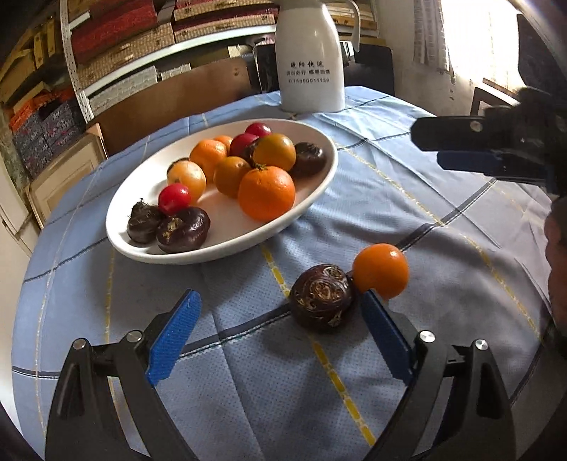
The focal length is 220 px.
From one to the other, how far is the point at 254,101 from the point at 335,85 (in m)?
0.243

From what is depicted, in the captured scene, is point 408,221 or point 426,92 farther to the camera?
point 426,92

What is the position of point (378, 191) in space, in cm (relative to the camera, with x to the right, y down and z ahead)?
(9.9, -4.2, 20.2)

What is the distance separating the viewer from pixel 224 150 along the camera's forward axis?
0.215 m

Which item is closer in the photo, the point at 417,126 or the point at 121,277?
the point at 417,126

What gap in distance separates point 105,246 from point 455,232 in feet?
1.235

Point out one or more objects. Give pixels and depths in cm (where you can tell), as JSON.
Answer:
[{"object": "dark chair", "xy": [496, 99]}, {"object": "white thermos jug", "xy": [310, 60], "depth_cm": 30.4}, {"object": "white oval plate", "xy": [224, 227], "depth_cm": 18.0}, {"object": "loose dark brown fruit", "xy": [321, 296], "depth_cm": 11.5}]

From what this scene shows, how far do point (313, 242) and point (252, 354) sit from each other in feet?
0.310

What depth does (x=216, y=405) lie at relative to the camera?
3.70 inches

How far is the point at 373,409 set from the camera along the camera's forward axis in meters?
0.082

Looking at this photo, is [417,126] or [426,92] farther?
[426,92]

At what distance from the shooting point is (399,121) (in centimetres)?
33.2

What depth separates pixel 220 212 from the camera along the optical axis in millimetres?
196

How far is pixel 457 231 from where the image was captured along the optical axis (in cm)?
15.3

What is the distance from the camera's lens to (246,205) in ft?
0.520

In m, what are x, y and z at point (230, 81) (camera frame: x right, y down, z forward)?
(-0.259, -0.782, 0.901)

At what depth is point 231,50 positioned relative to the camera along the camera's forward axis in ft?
2.731

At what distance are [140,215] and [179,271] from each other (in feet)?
0.203
